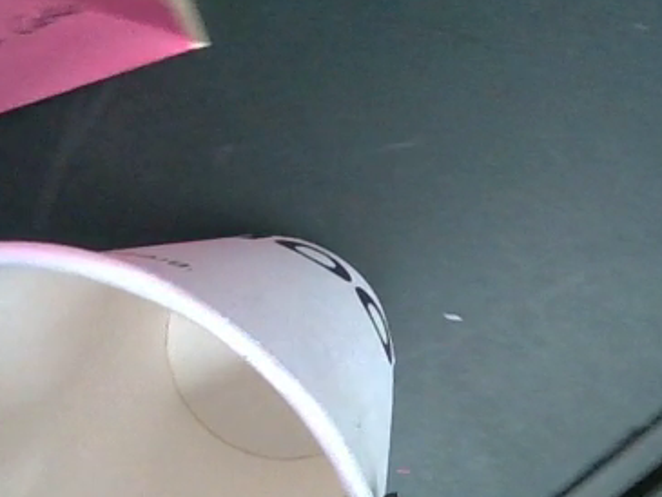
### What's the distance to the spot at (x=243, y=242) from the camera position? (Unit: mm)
Roughly 181 millimeters.

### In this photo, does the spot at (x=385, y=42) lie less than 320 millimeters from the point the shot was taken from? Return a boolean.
True

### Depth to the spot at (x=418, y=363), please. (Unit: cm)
Roughly 21.2 centimeters.

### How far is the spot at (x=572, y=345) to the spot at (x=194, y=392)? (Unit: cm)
Roughly 11.4 centimeters.

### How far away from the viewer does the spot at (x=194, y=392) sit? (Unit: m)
Roughly 0.194 meters.

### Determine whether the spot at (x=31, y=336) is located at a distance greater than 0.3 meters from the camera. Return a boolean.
False

